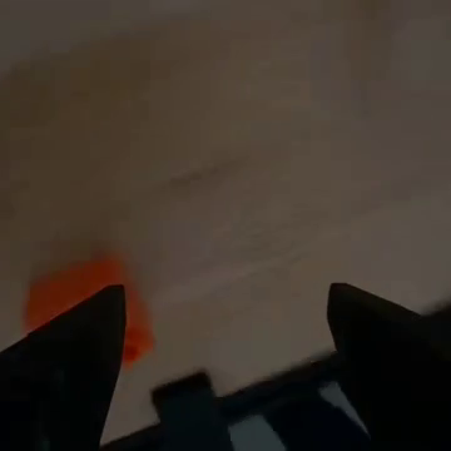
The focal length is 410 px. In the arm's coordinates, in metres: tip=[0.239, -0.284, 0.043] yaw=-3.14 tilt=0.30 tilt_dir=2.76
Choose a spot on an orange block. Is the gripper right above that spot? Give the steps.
Orange block: at (67, 287)
Where the gripper would land: (186, 228)
Gap right in the picture ~ -0.045 m
Gap up in the picture ~ -0.018 m
Picture right, in the arm's axes = (cos(yaw), sin(yaw)) = (cos(-3.14), sin(-3.14)) = (-1.000, -0.002)
Picture up, in the arm's axes = (-sin(yaw), cos(yaw)) = (0.002, -1.000)
Move = gap right * picture right + gap up * picture up = -0.045 * (-1.000, -0.002) + (-0.018) * (0.002, -1.000) = (0.045, 0.018) m
New position = tip + move = (0.239, -0.284) + (0.045, 0.018) = (0.284, -0.266) m
Distance to move = sqrt(0.045**2 + 0.018**2) = 0.048 m
Lined up (within 0.02 m)? 0.048 >= 0.02, so no
